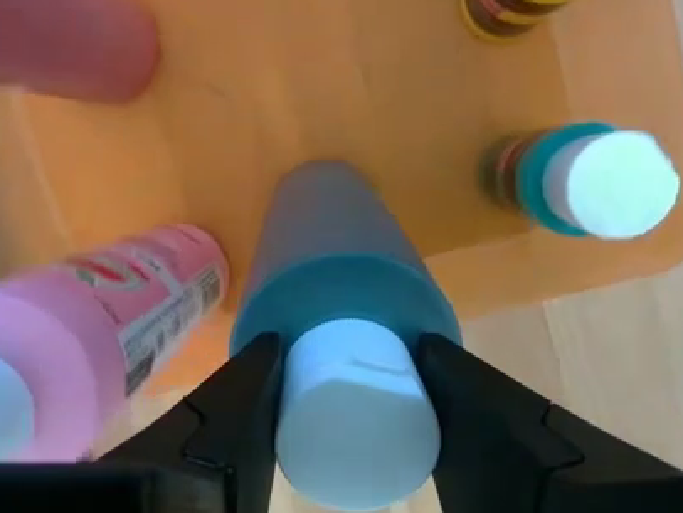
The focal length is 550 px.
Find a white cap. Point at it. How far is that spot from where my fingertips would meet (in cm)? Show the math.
Where the fingertips would meet: at (346, 358), depth ≈ 11.0 cm
White cap: at (355, 431), depth ≈ 8.3 cm
Ahead = object depth − fingertip depth = 8.3 − 11.0 = -2.7 cm
Right of the fingertips ≈ -0.1 cm
Down from the fingertips ≈ 0.7 cm
Distance = √(ahead² + right² + down²) = √((-2.7)² + (-0.1)² + 0.7²) = 2.8 cm
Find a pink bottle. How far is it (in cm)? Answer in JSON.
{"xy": [0, 19], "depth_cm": 13.9}
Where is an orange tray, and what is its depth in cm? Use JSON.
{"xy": [327, 64], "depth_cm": 23.3}
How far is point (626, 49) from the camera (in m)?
0.22
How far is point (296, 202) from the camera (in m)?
0.17
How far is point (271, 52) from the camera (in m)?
0.23
